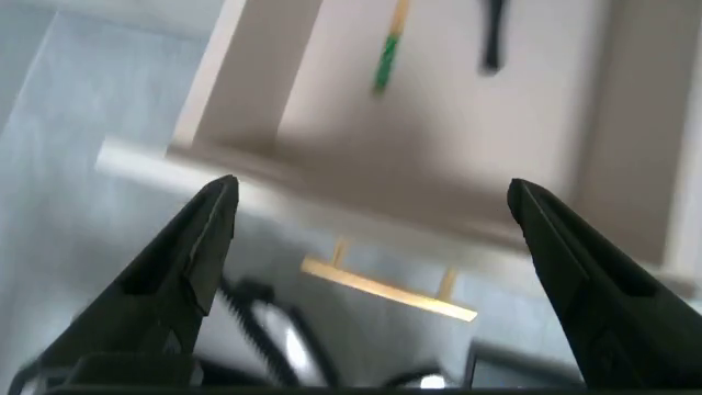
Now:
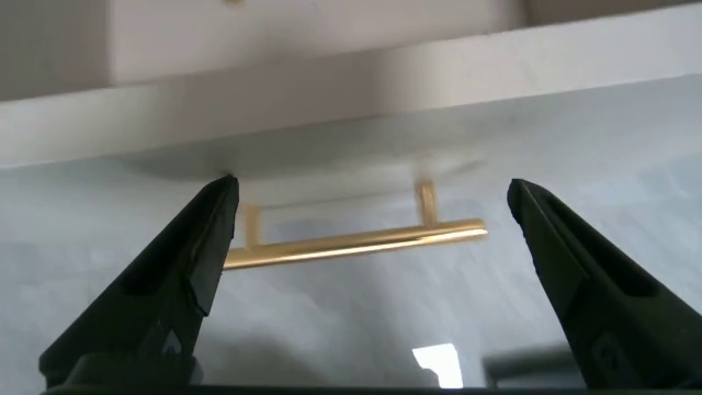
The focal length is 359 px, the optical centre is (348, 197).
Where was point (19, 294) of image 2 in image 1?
[147, 135]
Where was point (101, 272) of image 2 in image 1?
hidden
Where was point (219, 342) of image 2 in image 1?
[271, 229]
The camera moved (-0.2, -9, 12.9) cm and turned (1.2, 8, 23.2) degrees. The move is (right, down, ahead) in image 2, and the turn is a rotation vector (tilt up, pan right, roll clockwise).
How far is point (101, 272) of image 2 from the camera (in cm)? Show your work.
In image 1: hidden, so can't triangulate
Depth: about 67.8 cm
